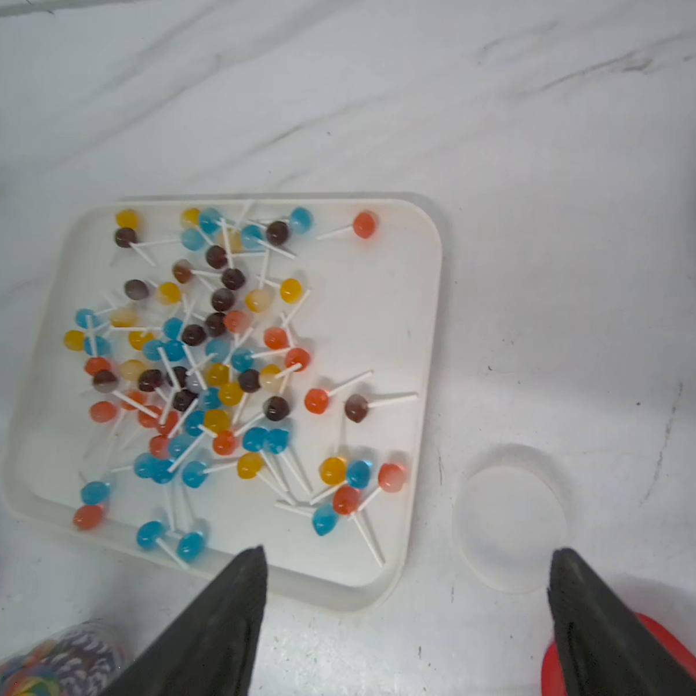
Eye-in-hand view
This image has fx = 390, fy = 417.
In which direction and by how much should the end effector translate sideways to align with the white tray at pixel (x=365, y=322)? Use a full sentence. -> Relative to the jaws, the side-to-side position of the white tray is 1.1 inches left.
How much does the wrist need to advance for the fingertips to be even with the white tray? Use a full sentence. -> The axial distance from the jaws to the white tray is 6.3 inches.
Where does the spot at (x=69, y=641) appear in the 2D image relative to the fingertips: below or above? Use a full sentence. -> In the 2D image, the spot at (x=69, y=641) is below the fingertips.
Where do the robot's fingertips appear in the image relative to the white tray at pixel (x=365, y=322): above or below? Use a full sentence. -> In the image, the robot's fingertips are below the white tray at pixel (x=365, y=322).
